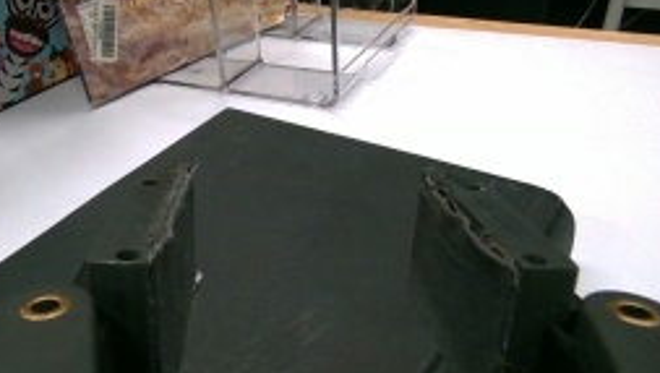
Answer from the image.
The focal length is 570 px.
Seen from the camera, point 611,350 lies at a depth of 0.064 m.
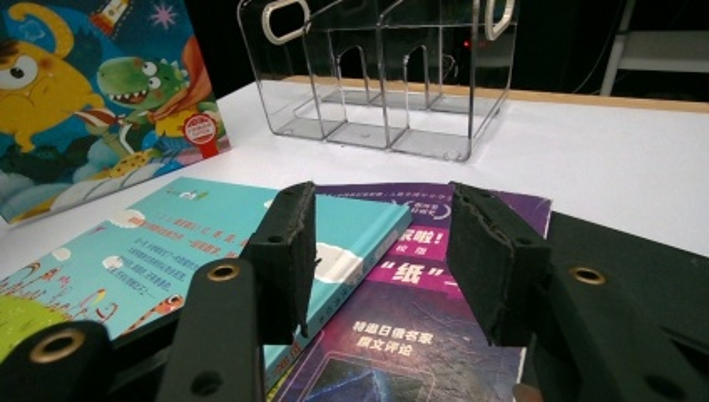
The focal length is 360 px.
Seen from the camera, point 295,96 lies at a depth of 0.422 m.
